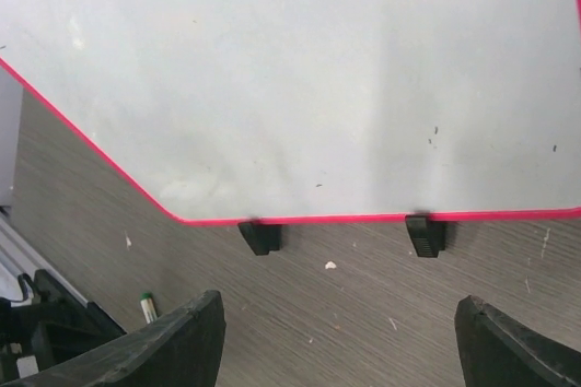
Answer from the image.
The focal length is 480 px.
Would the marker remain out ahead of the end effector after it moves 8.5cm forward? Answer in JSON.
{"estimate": true}

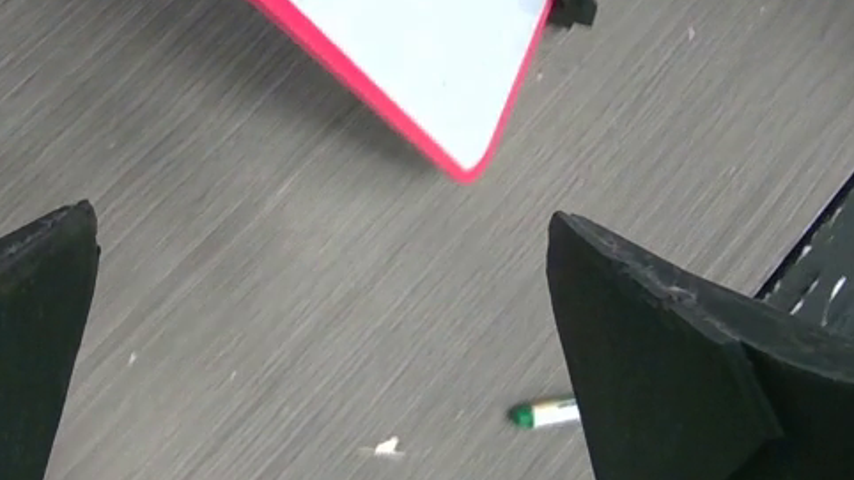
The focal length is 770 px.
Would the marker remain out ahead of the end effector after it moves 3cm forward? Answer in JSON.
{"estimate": true}

